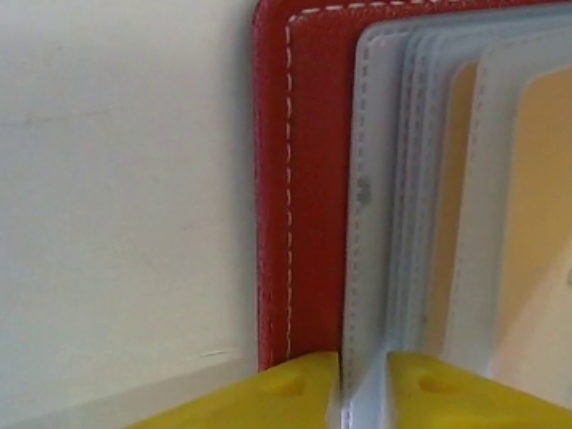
pixel (358, 218) z distance from camera = 8.3 cm
pixel (558, 292) z distance from camera = 10.2 cm
pixel (237, 312) z distance from camera = 9.1 cm
pixel (481, 72) z distance from camera = 7.6 cm
pixel (273, 20) z distance from camera = 6.8 cm
